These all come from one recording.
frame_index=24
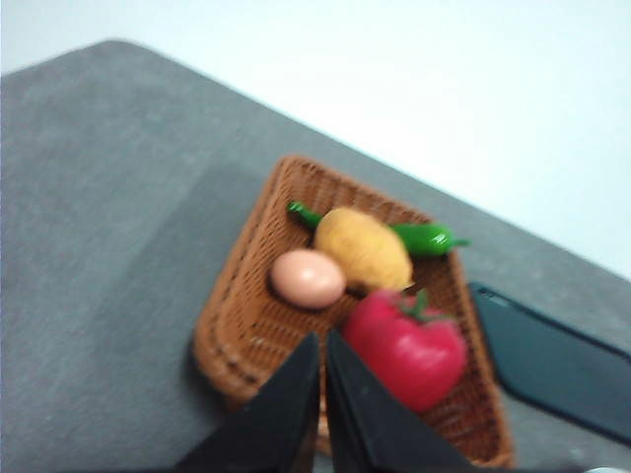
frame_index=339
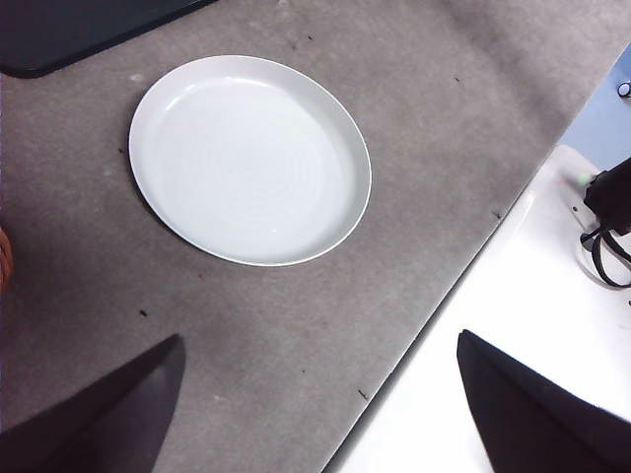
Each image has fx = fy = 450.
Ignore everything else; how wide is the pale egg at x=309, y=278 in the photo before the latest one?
It's about 59 millimeters across.

